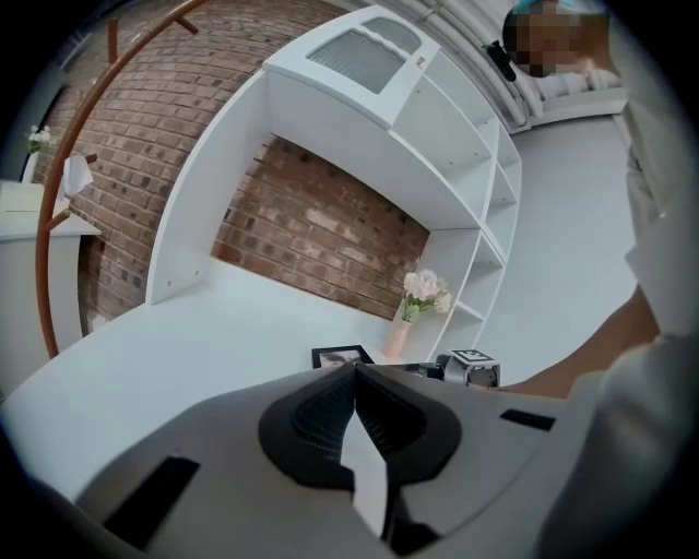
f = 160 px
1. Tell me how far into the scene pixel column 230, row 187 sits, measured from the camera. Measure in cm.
about 35.8 cm
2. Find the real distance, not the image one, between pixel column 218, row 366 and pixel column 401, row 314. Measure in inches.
about 19.0 in
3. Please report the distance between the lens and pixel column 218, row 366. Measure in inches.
about 7.6 in
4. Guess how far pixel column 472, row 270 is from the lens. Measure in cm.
about 69.3 cm
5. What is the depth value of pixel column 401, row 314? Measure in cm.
about 51.7 cm
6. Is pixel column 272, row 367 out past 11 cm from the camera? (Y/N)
Y
